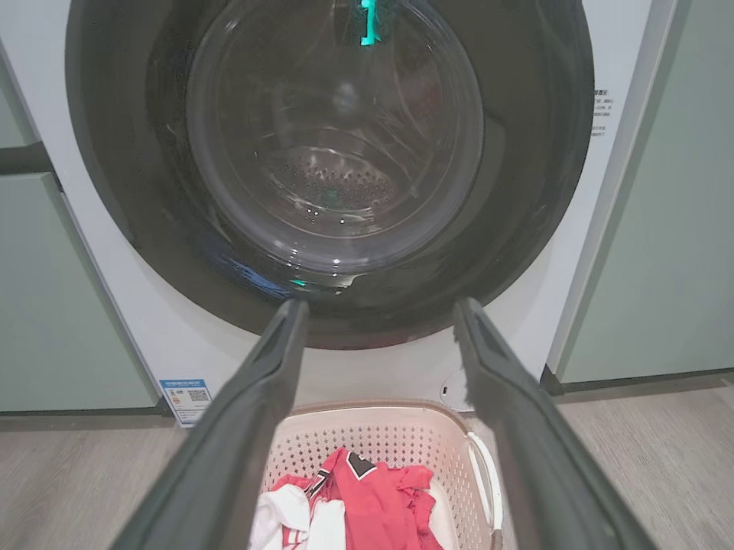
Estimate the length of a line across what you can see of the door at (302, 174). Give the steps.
Real size: about 48.1 cm
Endpoints: (89, 174), (579, 174)
Apparent size = 579 - 89 = 490 px
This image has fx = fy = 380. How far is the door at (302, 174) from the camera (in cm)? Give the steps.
Distance from the camera = focal length * real size / apparent size = 380 * 48.1 / 490 = 37.3 cm
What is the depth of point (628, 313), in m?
0.563
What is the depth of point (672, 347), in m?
0.617
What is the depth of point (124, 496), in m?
0.580
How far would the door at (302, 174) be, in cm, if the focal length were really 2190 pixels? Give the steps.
Distance from the camera = focal length * real size / apparent size = 2190 * 48.1 / 490 = 215.0 cm
